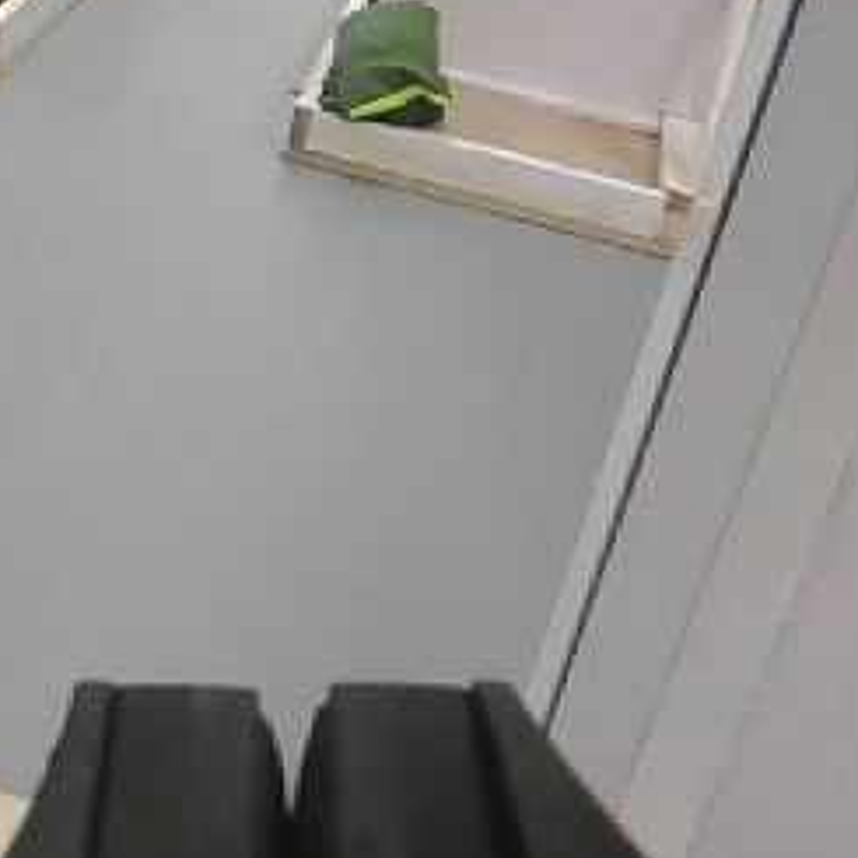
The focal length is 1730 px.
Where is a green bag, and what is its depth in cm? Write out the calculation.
Position in the image: (383, 78)
Opposite edges: (335, 53), (439, 68)
Size in the image = √((439 − 335)² + (68 − 53)²) = 105 px
Physical size ≈ 17.1 cm
Distance from the camera = focal length × physical size ÷ size in the image = 1730 × 17.1 ÷ 105 = 281.7 cm
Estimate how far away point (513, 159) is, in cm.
277.1
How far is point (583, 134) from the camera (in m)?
3.12
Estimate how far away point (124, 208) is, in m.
2.50
